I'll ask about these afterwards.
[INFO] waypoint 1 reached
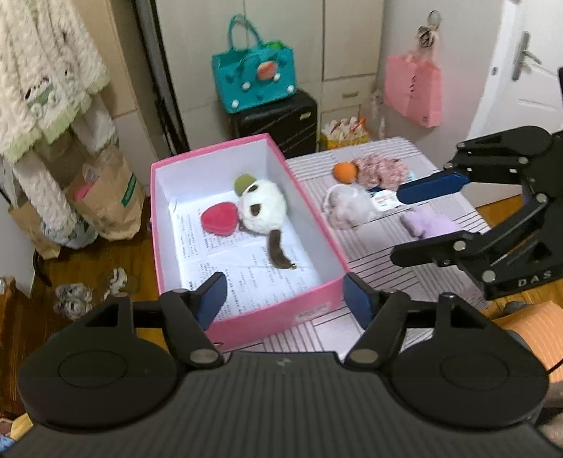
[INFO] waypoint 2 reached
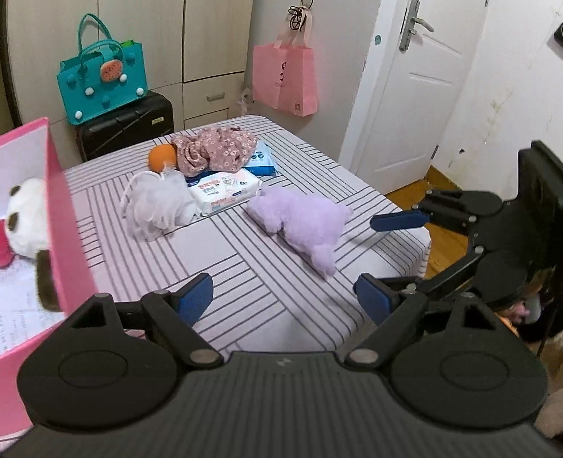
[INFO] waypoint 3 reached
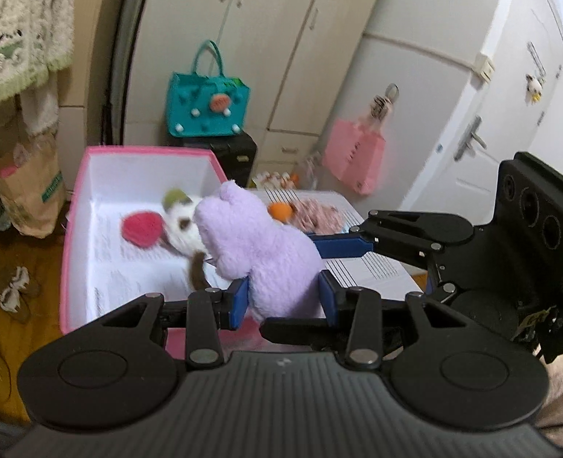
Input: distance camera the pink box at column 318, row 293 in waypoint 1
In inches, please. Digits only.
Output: 11.0
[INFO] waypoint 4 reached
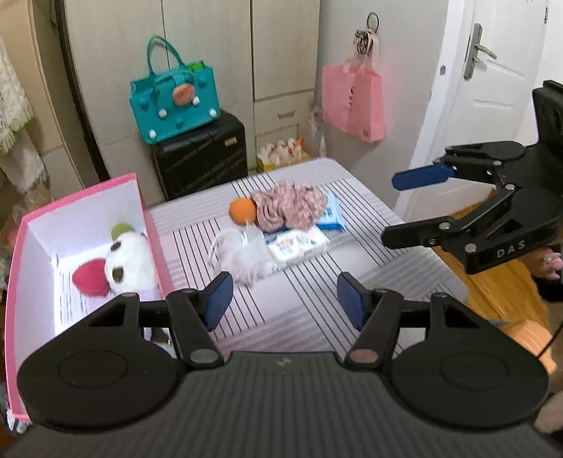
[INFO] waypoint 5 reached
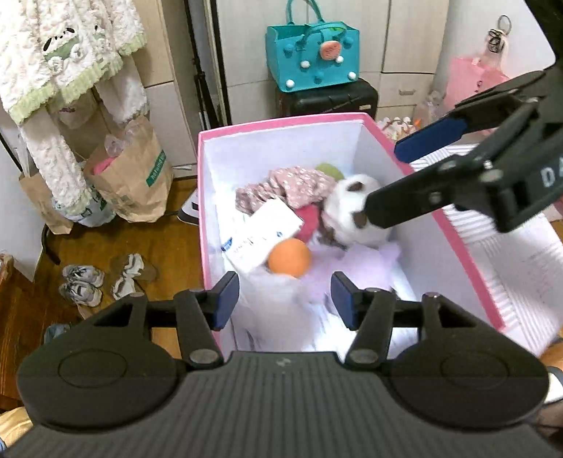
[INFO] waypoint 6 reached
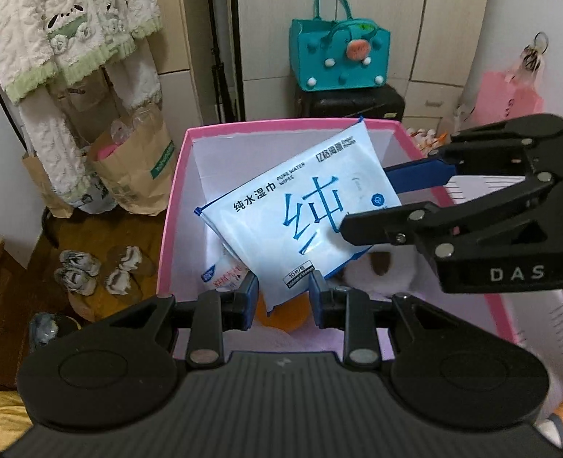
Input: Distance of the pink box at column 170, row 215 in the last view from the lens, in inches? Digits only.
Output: 6.5
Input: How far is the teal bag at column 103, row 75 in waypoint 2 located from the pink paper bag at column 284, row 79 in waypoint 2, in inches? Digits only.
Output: 25.8
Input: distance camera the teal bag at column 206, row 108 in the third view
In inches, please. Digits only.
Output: 34.5
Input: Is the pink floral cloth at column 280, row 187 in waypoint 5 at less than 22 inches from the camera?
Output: Yep.
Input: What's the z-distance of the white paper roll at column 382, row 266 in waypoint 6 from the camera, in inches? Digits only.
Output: 7.8
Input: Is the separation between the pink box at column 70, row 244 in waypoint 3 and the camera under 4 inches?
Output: Nope.
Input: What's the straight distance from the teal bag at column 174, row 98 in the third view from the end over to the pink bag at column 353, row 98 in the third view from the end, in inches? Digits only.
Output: 26.1
